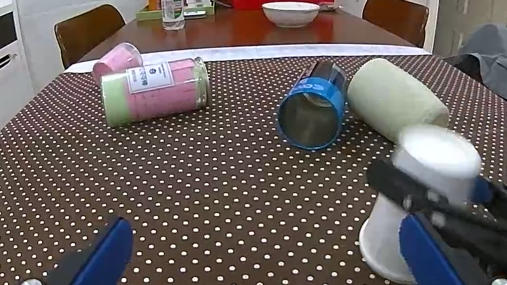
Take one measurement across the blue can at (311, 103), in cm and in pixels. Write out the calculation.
True span ≈ 6.8 cm
Edges: (293, 86), (341, 133)
Apparent span = √((341 - 293)² + (133 - 86)²) = 67 px
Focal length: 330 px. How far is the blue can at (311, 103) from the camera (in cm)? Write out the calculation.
Distance = focal length · true span / apparent span = 330 · 6.8 / 67 = 33.5 cm
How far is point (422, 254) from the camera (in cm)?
9.0
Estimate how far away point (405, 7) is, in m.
1.055
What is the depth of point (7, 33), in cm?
115.7
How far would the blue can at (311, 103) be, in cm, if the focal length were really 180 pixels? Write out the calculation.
Distance = focal length · true span / apparent span = 180 · 6.8 / 67 = 18.3 cm
